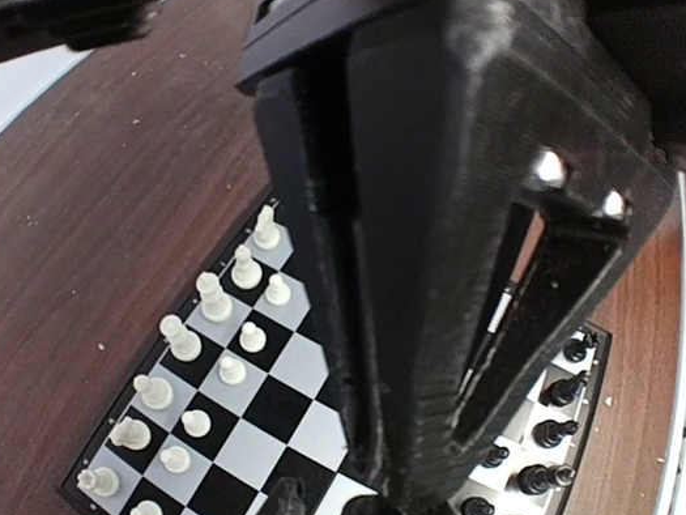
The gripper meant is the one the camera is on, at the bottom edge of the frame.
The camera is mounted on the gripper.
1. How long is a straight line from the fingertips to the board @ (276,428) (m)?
Approx. 0.159m.
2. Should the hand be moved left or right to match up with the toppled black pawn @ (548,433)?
Right.
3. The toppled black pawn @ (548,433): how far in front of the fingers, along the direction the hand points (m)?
Approx. 0.116m.
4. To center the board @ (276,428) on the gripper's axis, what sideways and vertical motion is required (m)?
Left 0.047m and down 0.095m.
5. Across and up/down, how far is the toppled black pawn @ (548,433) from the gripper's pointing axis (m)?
Right 0.118m and down 0.103m.
